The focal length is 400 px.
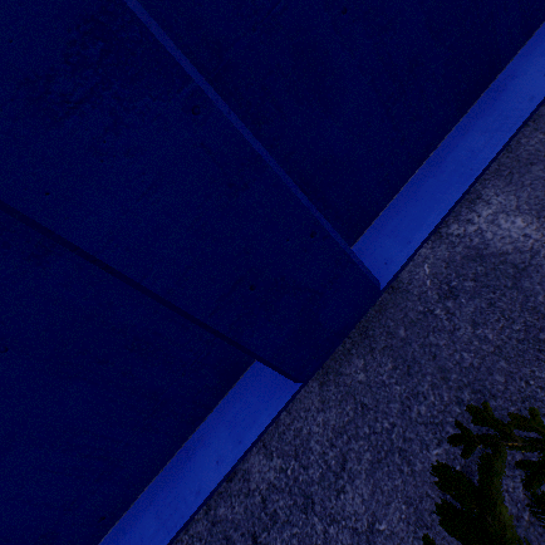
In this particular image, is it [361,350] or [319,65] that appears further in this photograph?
[361,350]

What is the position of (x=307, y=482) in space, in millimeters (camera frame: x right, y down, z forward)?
(225, 1365, 2749)

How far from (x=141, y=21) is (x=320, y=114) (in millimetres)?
1455

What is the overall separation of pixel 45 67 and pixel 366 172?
2.32 metres

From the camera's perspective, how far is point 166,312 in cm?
279

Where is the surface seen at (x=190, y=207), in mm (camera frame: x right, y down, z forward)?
(-411, -329, 1985)

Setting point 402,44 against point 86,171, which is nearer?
point 86,171

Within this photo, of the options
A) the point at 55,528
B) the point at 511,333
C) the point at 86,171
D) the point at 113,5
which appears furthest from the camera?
the point at 55,528

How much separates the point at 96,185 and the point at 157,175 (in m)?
0.27

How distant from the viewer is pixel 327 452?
109 inches

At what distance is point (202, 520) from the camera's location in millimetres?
3074

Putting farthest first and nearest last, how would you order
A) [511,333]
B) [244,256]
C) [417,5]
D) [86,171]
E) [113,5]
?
[417,5], [511,333], [244,256], [86,171], [113,5]

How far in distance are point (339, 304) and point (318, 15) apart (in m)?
1.89

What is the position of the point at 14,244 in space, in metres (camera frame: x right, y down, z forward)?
(-1.37, -0.16, 2.12)

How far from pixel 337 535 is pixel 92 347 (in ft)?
6.16

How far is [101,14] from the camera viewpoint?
56.9 inches

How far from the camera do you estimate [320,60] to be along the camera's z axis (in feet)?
8.24

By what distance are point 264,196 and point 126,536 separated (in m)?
2.99

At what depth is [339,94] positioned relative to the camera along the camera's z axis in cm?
270

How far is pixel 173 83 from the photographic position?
5.52ft

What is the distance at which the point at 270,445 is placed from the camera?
9.98ft

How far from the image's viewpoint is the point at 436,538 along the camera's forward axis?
7.24 ft
